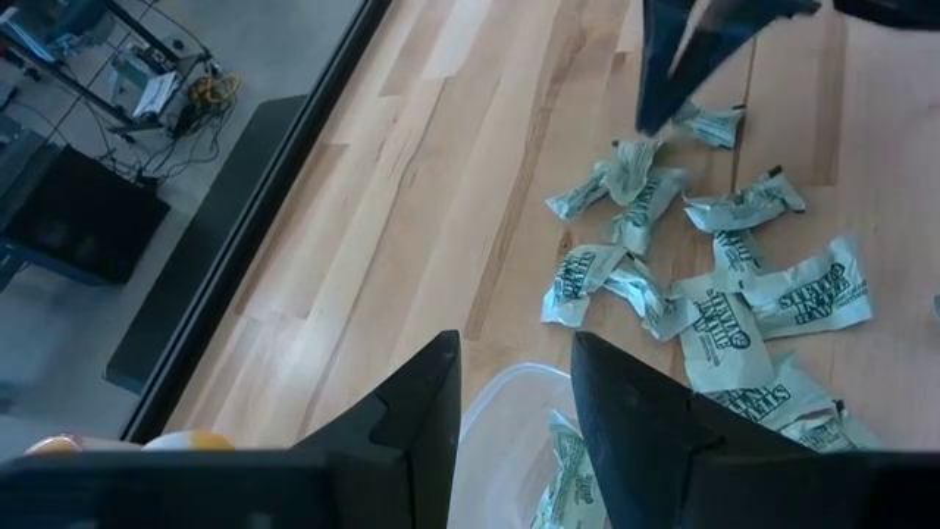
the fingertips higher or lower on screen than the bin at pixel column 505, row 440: Higher.
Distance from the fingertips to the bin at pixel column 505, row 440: 0.149 m.
